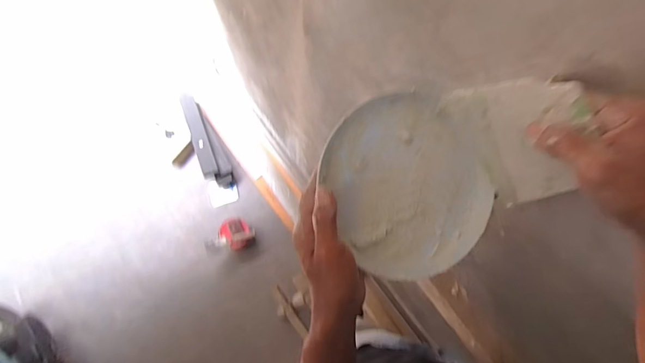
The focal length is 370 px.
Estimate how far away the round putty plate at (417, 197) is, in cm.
36.2
